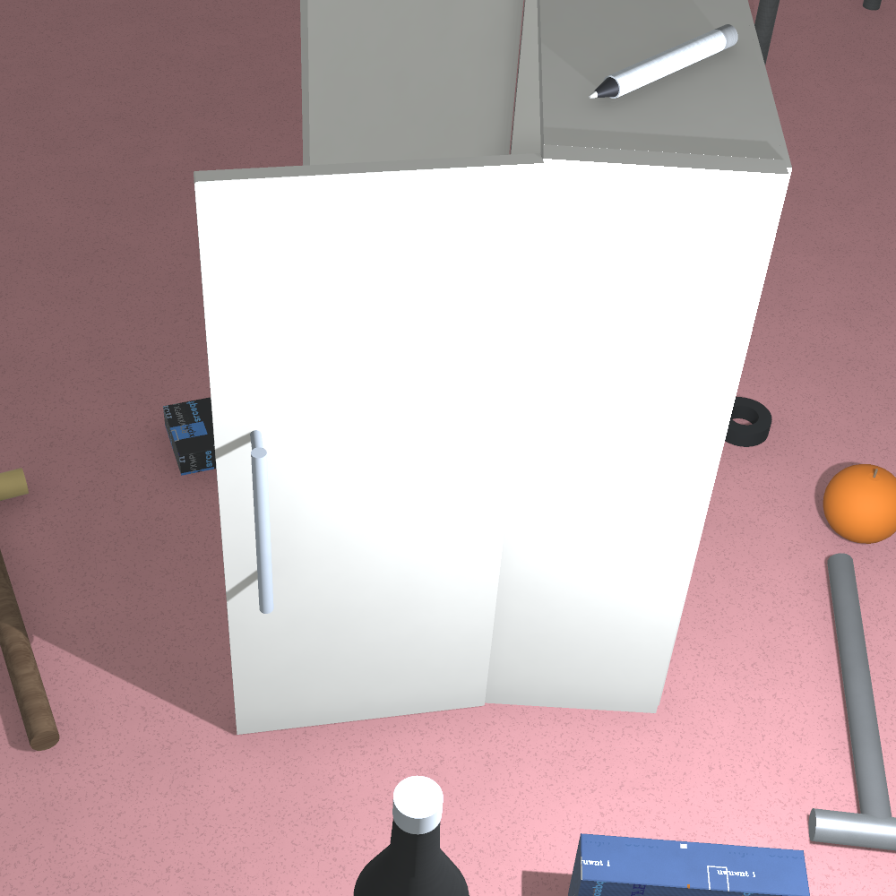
front-most of the marker near (667,63), the hammer near (861,728): The marker
the surface at (754,348) z distance from camera: 5.5 feet
the marker near (667,63) to the hammer near (861,728) straight line: 2.0 feet
larger camera distance the surface at (727,321) or the surface at (879,833): The surface at (879,833)
nearer the camera, the surface at (804,211) or the surface at (606,671): The surface at (606,671)
camera range to the surface at (136,623): 4.4 feet
